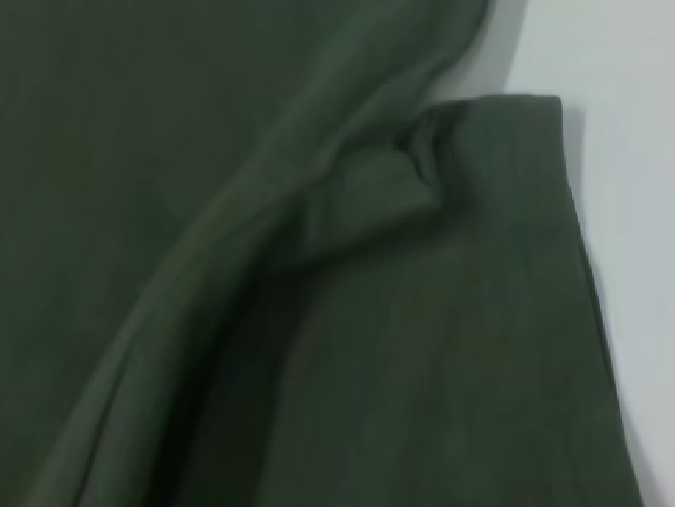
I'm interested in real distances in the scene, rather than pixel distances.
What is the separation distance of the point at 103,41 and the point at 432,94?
3.88 inches

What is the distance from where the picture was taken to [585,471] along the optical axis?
225 mm

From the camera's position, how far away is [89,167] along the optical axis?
266 mm

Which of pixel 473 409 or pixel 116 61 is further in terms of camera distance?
pixel 116 61

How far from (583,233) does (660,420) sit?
53mm

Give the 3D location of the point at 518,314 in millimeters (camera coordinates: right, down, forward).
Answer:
(47, 16, 242)

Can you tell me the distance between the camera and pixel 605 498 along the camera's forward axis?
0.22 metres

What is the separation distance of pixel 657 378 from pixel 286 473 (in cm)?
9.5

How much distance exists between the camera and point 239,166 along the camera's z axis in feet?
0.86

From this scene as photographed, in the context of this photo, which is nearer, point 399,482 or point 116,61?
point 399,482

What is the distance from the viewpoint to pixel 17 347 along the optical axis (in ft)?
0.81

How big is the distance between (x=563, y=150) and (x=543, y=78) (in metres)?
0.03

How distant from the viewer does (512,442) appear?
0.23m

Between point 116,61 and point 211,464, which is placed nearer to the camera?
point 211,464

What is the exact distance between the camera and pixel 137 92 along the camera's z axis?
276 millimetres

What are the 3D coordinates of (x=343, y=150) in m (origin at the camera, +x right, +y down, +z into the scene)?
(0.002, -0.028, 0.253)

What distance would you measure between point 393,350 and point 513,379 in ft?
0.10

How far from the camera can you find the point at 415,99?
262 millimetres

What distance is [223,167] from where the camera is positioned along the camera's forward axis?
0.26m

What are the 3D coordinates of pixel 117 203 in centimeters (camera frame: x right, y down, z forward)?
(-6.0, -1.4, 26.1)

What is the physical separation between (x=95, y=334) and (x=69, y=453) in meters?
0.03
